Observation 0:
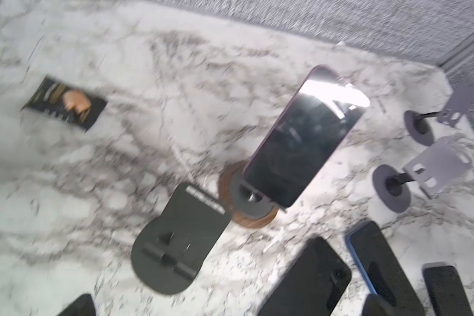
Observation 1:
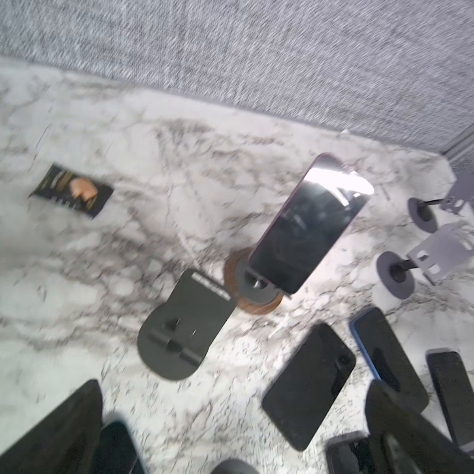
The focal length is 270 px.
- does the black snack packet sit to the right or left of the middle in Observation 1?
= left
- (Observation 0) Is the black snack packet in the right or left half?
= left
